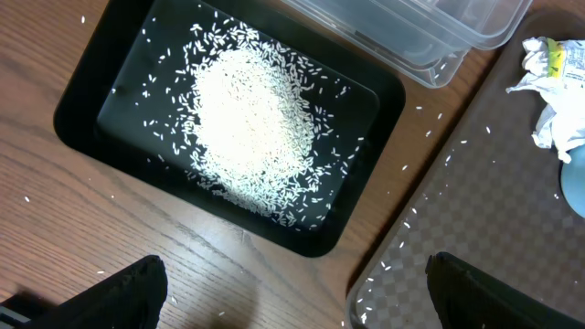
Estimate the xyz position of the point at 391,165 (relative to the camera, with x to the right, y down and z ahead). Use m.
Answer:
(0.103, 0.001, 0.314)

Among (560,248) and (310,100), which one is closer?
(310,100)

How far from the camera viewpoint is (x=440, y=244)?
31.8 cm

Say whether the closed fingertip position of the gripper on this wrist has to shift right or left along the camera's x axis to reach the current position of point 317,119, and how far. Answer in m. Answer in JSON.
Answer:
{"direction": "right", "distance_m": 0.024}

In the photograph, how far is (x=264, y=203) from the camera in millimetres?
303

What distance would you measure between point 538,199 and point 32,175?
529mm

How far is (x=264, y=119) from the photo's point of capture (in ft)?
0.982

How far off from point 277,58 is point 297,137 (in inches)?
3.24

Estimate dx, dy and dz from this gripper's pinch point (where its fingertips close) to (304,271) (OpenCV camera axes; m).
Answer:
(0.012, 0.079, 0.217)

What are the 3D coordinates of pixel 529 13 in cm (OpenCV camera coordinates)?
(25.3, -16.3, 31.6)

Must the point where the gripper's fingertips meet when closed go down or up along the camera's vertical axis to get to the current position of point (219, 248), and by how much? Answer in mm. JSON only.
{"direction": "down", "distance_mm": 52}

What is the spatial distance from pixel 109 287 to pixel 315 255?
0.229 metres

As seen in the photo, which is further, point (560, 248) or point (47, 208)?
point (560, 248)

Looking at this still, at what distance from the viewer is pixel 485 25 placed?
22.0 cm

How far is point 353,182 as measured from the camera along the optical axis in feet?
0.992

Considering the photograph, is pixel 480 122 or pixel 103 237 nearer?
pixel 103 237

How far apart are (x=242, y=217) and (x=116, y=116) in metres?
0.159

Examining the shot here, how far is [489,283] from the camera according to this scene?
0.069 m

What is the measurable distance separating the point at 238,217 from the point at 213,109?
0.364 feet

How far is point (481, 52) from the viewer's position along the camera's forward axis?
316 millimetres

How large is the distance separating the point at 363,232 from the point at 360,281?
5.2 centimetres

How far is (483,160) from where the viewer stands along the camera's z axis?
318 millimetres

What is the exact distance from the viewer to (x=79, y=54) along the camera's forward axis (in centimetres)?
28.6

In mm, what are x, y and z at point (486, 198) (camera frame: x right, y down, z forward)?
(209, 37, 320)

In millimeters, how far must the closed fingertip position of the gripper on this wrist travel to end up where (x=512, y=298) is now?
58
